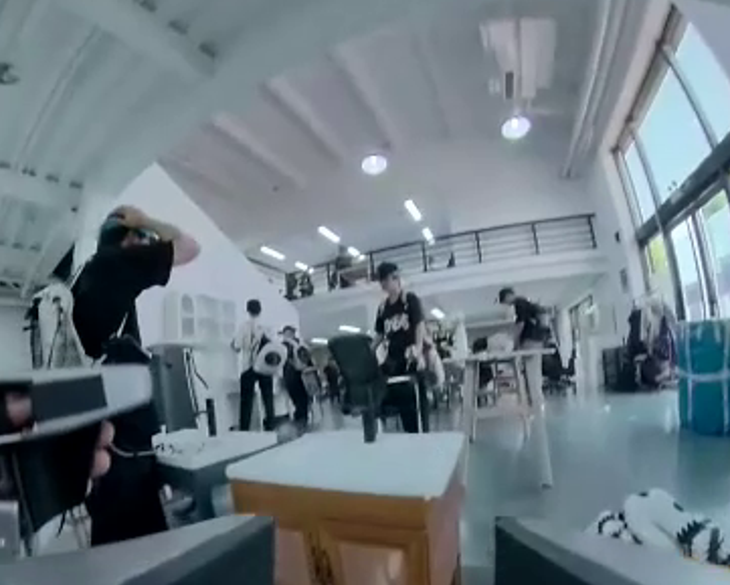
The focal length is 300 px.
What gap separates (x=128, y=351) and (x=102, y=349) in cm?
13.0

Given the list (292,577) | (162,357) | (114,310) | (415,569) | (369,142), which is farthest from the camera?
(369,142)

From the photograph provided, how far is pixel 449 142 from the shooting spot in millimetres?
7421

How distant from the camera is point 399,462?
2.317ft

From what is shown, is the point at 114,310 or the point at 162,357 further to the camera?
the point at 162,357

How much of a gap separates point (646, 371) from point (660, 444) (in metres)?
3.778

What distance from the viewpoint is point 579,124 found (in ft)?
17.316

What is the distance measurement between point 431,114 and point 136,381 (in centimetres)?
775.1

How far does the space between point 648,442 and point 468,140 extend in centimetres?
739.5

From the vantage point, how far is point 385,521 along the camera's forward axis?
21.16 inches

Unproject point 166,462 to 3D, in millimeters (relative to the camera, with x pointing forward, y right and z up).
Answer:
(851, -707, -553)

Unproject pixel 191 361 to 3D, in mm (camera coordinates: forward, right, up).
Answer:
(2405, -1509, -535)

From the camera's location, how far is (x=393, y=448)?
85.0 cm

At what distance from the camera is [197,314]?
390.2 centimetres

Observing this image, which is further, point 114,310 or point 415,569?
point 114,310

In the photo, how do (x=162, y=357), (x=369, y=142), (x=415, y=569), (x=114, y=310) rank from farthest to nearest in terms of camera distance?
(x=369, y=142) → (x=162, y=357) → (x=114, y=310) → (x=415, y=569)

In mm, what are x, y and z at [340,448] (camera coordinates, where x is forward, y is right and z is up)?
(911, -85, -506)

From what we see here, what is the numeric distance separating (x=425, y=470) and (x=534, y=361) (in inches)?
49.82

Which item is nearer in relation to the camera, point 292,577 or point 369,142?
point 292,577

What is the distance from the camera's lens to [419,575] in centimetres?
48.3

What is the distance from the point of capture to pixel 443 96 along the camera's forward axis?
598.2 cm

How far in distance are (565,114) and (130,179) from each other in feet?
24.077

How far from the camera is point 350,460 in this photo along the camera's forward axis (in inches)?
30.23
